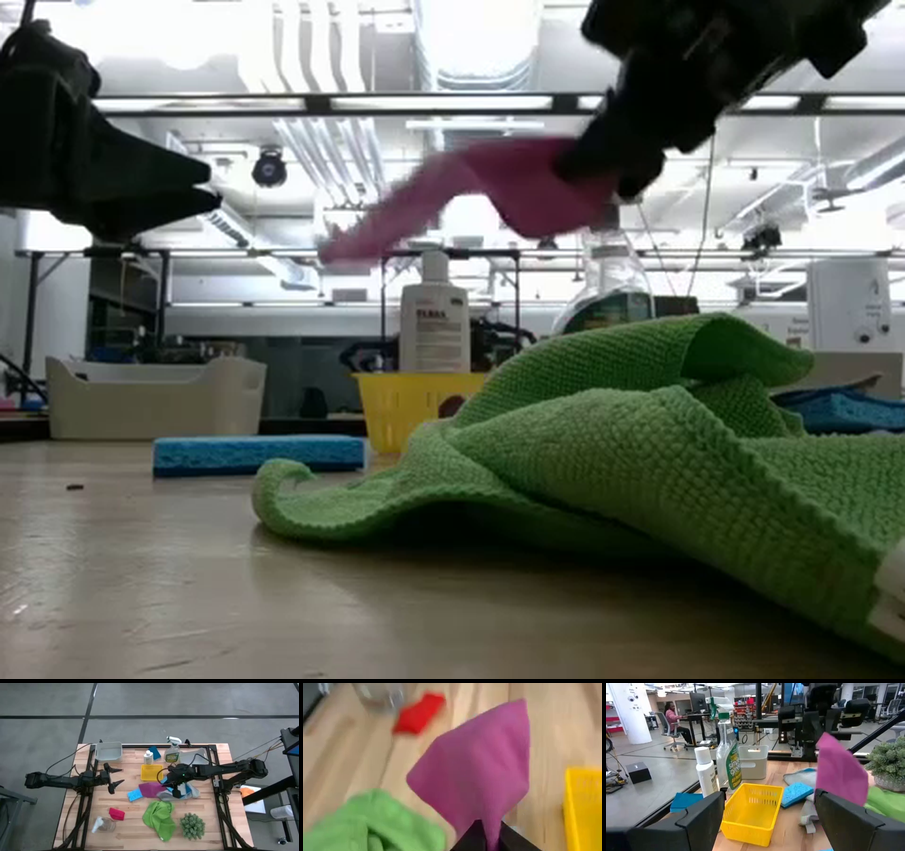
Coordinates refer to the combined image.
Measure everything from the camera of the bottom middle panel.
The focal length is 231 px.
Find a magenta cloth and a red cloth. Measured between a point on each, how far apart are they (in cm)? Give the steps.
Magenta cloth: at (475, 774), depth ≈ 10.8 cm
Red cloth: at (418, 711), depth ≈ 40.5 cm
Difference in the image plane ≈ 16.4 cm
Depth difference = 40.5 − 10.8 = 29.7 cm
Distance = √(difference in the image plane² + depth difference²) = √(16.4² + 29.7²) = 33.9 cm
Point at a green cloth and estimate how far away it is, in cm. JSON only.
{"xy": [351, 844], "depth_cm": 23.1}
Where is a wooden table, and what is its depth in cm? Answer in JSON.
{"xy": [542, 717], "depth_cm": 40.1}
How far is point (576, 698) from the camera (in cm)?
42.5
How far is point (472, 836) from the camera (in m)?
0.085
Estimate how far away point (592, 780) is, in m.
0.269
